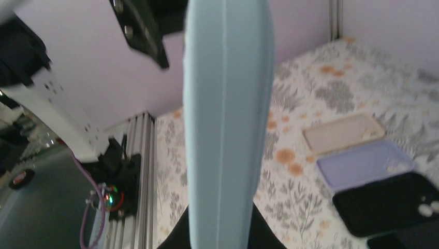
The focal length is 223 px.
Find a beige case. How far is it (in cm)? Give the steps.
Position in the image: (344, 133)
Opposite edges: (307, 143), (379, 123)
Size in pixels = √((379 − 307)² + (143 − 123)²) = 75 px
Actual size ≈ 15.5 cm
Distance = focal length × actual size ÷ size in pixels = 223 × 15.5 ÷ 75 = 46.1 cm
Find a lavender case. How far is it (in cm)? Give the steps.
Position in the image: (365, 163)
Opposite edges: (323, 176), (404, 152)
Size in pixels = √((404 − 323)² + (176 − 152)²) = 84 px
Actual size ≈ 15.2 cm
Distance = focal length × actual size ÷ size in pixels = 223 × 15.2 ÷ 84 = 40.4 cm
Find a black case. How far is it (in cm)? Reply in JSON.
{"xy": [388, 203], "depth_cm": 35.8}
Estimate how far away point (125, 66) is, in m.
0.707
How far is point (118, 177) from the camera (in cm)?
53.4
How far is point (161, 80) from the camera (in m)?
0.763
